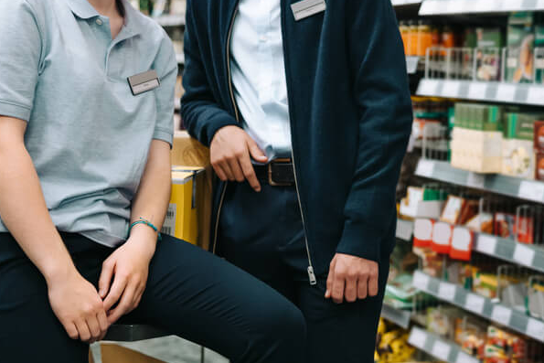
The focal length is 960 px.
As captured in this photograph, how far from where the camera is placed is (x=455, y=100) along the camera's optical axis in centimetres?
385

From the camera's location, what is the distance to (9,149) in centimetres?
164

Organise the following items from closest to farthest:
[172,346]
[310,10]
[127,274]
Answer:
[127,274], [310,10], [172,346]

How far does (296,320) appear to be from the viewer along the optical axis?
68.5 inches

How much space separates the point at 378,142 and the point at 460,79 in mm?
1798

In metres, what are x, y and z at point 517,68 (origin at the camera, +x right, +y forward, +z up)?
(0.84, 3.25, 0.39)

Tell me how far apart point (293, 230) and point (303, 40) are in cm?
41

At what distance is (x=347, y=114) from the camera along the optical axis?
206cm

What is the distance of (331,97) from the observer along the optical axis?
80.1 inches

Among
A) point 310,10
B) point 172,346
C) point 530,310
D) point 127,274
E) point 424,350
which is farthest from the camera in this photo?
point 172,346

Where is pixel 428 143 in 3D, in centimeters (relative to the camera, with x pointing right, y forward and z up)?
(61, 374, 15)

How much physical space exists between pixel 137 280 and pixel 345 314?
0.52m

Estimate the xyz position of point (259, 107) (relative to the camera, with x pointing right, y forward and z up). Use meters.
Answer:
(-0.03, 2.16, 0.17)

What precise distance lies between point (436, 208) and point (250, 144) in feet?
5.62

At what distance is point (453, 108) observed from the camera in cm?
358

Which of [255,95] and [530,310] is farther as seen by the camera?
[530,310]

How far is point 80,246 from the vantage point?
5.69ft

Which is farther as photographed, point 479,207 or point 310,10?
point 479,207

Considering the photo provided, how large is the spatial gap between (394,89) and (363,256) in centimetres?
36

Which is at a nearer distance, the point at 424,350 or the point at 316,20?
the point at 316,20

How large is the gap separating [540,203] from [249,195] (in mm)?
1560

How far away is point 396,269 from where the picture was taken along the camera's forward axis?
13.6 feet

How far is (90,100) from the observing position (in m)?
1.74
